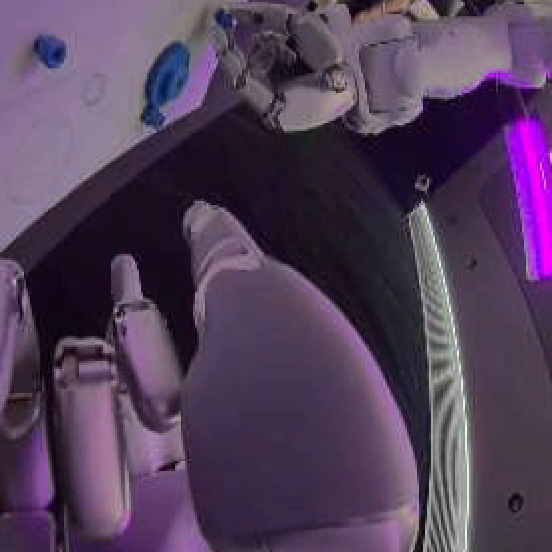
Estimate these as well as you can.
Q: Where along the depth axis is the spot at pixel x=22, y=175, counting from the camera (centimeters)? Answer in JSON.
A: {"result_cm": 12.9}
Q: How far from the camera would you say the spot at pixel x=102, y=78 is (centimeters)? Answer in JSON.
A: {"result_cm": 15.8}
Q: Of the two, the spot at pixel x=54, y=157 and the spot at pixel x=22, y=151, which is closest to the camera? Answer in JSON.
A: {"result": "spot at pixel x=22, y=151"}
